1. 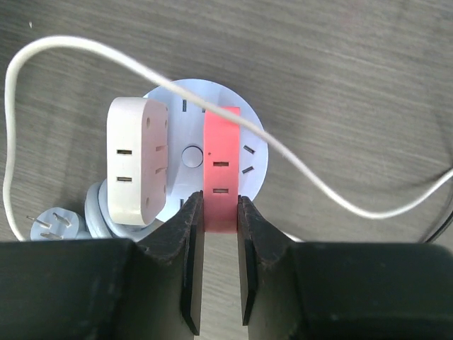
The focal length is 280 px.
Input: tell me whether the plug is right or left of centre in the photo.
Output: left
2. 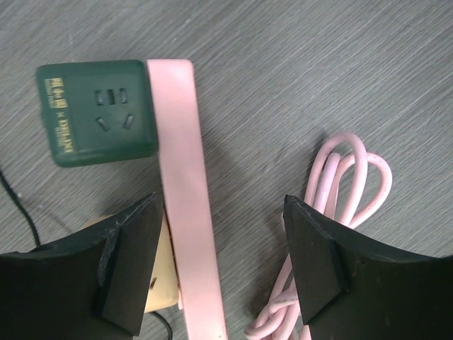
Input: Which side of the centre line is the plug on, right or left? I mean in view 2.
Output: left
